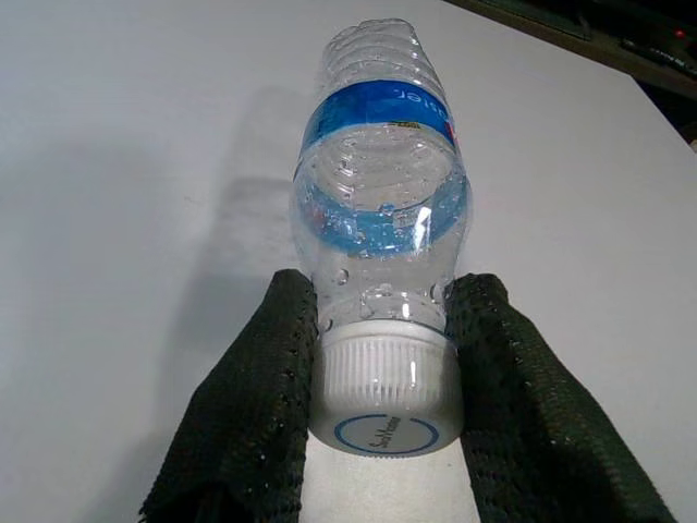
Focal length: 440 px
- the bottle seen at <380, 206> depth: 10.7 centimetres
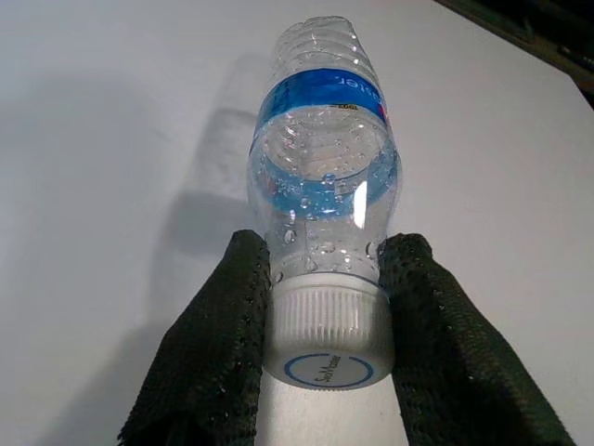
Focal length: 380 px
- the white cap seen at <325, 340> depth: 7.6 centimetres
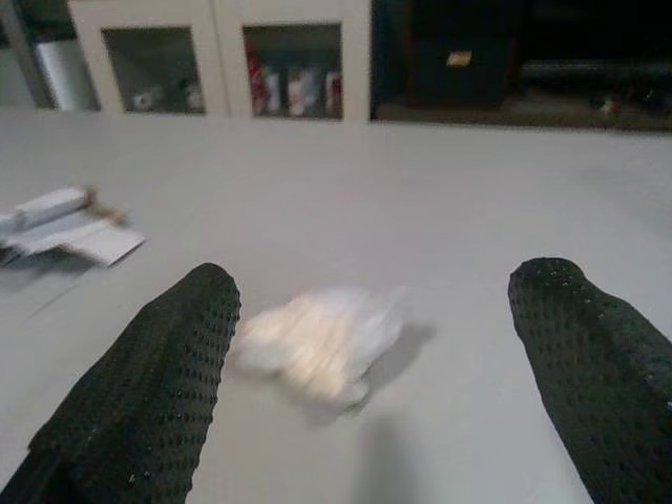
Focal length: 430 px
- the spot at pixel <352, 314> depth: 18.6 centimetres
